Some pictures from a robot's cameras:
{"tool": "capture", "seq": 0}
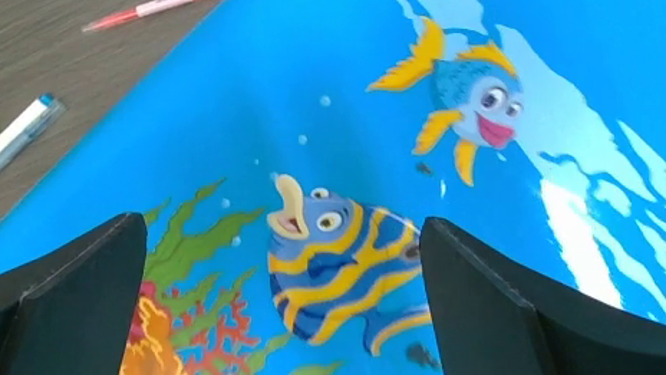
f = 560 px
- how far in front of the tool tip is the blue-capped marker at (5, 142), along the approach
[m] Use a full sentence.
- In the pointing direction, the distance still to close between the jaws and the blue-capped marker at (5, 142) is 0.231 m.
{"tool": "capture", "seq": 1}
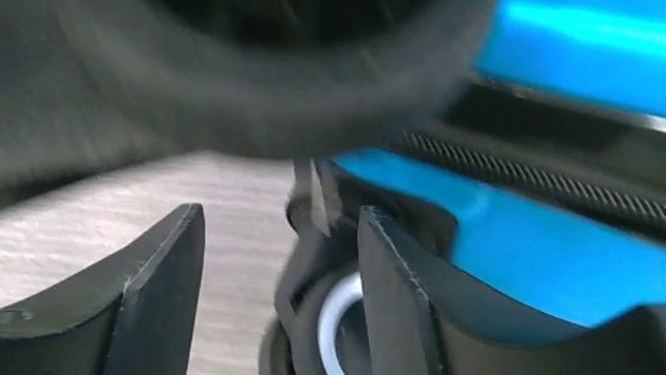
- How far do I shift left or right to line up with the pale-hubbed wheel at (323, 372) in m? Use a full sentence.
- The lateral move that lines the hand up with the pale-hubbed wheel at (323, 372) is 0.014 m to the right.
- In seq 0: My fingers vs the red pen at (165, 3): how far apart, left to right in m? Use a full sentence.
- The sideways correction needed to align the end effector with the red pen at (165, 3) is 0.101 m to the left.
